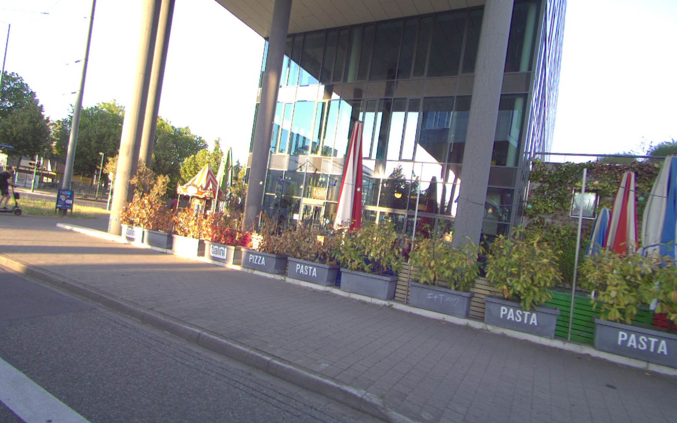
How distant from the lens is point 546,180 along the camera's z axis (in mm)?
17915

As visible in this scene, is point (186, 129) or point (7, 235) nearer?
point (7, 235)

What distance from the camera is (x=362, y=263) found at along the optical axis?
7.19m

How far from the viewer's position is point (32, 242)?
853 centimetres

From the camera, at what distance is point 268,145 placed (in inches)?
508

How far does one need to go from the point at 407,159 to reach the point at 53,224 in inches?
542

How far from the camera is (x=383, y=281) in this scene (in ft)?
22.2

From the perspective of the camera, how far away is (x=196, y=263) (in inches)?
338

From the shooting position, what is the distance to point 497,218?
57.2ft

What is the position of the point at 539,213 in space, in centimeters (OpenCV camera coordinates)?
(961, 8, 1799)

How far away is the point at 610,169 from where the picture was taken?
16.8 metres

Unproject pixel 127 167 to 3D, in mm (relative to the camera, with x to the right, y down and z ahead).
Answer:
(-7056, -1393, 12298)

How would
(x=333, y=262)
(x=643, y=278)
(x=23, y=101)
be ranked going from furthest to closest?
(x=23, y=101) > (x=333, y=262) > (x=643, y=278)

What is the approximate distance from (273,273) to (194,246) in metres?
2.53

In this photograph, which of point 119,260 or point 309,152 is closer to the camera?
point 119,260

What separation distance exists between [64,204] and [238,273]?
14516 millimetres

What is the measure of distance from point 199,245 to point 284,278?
2721mm

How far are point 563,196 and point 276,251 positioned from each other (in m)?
15.0

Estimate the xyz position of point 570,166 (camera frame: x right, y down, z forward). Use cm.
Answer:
(1071, -197, 1746)

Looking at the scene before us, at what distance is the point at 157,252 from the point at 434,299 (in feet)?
23.9

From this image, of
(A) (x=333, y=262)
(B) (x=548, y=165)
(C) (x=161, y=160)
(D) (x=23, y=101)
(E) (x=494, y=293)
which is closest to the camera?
(E) (x=494, y=293)

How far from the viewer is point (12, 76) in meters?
55.8

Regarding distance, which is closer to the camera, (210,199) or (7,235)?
(7,235)
